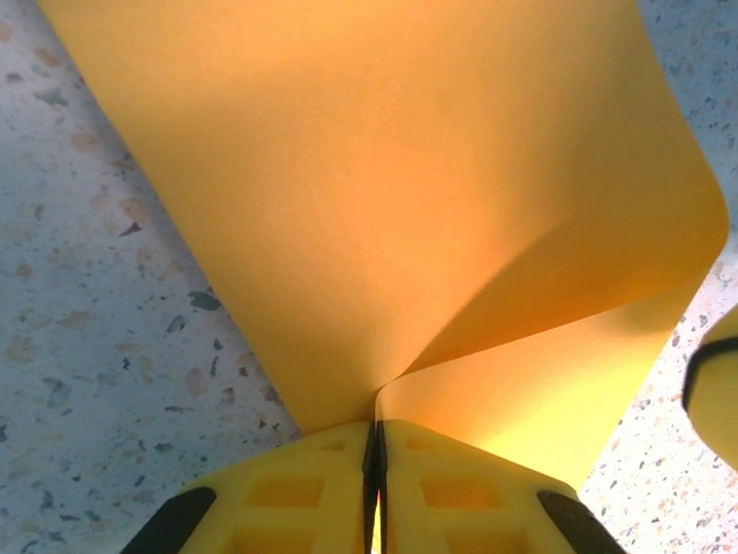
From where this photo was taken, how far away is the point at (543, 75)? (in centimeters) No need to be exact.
The camera is 9 centimeters from the point at (543, 75).

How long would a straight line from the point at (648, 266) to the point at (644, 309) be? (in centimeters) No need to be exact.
1 centimeter or so.

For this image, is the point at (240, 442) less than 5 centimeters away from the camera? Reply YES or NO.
NO.

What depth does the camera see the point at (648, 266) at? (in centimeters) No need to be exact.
Its depth is about 11 centimeters.

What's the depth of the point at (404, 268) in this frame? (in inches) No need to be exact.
Roughly 3 inches from the viewpoint.

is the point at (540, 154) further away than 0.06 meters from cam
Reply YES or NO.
YES.

